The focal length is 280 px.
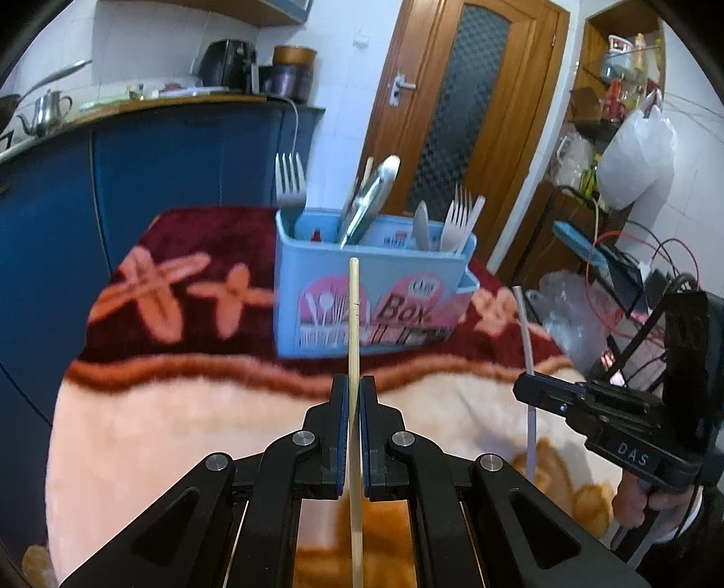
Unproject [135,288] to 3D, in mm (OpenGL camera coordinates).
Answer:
(-242, 10, -230)

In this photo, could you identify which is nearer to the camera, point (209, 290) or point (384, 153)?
point (209, 290)

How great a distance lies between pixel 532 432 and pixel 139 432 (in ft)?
0.898

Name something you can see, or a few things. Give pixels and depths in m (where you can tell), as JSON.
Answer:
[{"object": "pale wooden chopstick", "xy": [353, 317], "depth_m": 0.141}, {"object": "plush blanket", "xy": [180, 431], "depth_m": 0.145}, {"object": "wooden door", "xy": [458, 117], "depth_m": 1.120}, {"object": "blue utensil box", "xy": [371, 294], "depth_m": 0.207}, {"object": "white chopstick", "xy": [524, 326]}]

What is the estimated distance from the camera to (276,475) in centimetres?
5.9

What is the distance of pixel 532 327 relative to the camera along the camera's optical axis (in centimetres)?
34.9

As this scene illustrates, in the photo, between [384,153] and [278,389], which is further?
[384,153]

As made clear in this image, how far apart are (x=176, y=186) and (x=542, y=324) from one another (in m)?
0.934

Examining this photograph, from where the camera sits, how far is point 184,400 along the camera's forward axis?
16.3 centimetres

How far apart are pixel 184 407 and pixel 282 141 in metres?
1.196

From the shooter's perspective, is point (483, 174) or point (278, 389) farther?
point (483, 174)

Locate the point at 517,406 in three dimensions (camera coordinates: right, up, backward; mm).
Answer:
(156, -109, -233)

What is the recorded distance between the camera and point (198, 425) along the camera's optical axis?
6.03 inches

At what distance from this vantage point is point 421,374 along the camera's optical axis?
24.2 cm

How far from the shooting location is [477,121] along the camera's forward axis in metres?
1.113

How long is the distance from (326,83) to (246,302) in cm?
146.6

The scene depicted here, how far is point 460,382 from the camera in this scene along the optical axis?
9.65 inches

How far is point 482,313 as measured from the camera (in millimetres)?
367
